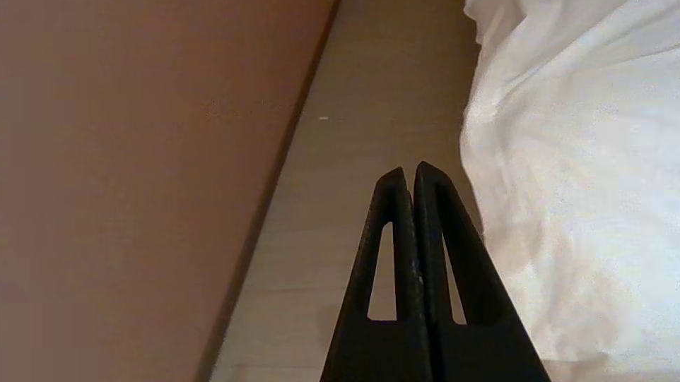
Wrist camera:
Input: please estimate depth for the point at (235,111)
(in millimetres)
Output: 1184 millimetres
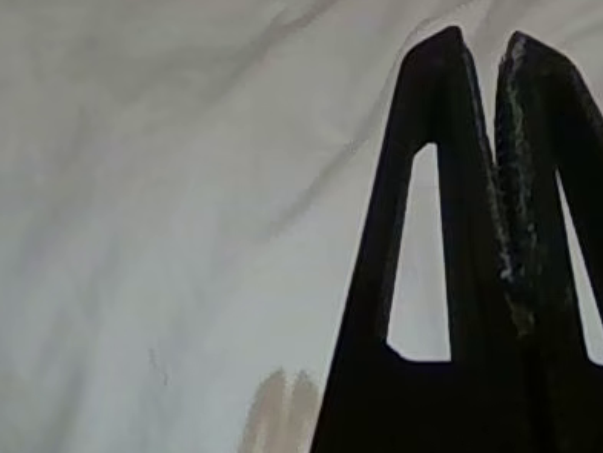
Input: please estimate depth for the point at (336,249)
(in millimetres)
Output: 387 millimetres
